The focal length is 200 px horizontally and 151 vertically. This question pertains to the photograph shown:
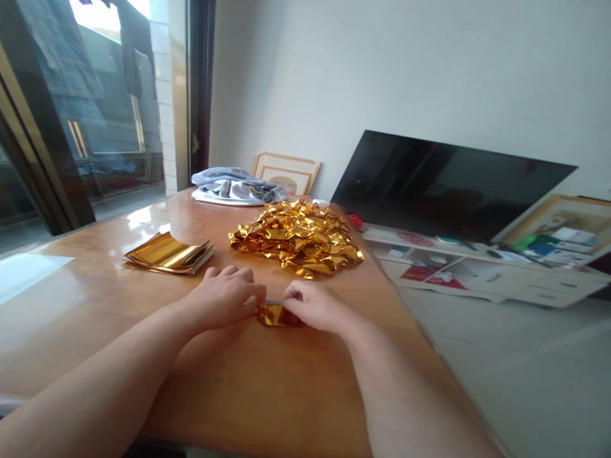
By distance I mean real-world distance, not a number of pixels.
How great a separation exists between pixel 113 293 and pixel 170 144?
1388 mm

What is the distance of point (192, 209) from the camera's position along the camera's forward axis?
4.767ft

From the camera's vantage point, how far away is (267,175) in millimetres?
1553

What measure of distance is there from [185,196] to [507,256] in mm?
2498

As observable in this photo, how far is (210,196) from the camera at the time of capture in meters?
0.84

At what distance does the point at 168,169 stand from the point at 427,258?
223.1 cm

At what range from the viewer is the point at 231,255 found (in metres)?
0.54

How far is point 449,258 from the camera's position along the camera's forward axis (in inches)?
79.76

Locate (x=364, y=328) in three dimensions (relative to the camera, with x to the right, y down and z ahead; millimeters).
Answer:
(70, 162, 260)

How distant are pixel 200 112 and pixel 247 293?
139.9cm

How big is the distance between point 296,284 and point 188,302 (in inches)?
6.98

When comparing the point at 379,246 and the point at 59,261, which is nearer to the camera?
the point at 59,261

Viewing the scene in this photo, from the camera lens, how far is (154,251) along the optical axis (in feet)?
1.24

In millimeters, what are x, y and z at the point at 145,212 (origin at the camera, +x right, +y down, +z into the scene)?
(-2935, -405, 3289)

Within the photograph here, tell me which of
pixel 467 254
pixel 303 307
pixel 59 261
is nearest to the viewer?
pixel 303 307

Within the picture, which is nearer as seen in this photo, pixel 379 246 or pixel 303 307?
pixel 303 307

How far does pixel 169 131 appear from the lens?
1164 millimetres

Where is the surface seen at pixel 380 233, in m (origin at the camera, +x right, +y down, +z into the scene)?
(0.521, 0.051, 1.578)

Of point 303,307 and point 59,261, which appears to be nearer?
point 303,307

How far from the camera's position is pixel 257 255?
50.9 cm

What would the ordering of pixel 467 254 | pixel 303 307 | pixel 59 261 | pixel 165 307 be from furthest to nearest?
pixel 467 254
pixel 59 261
pixel 303 307
pixel 165 307

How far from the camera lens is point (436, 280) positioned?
1.91 meters

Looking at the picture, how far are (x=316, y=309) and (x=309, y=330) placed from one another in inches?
3.17
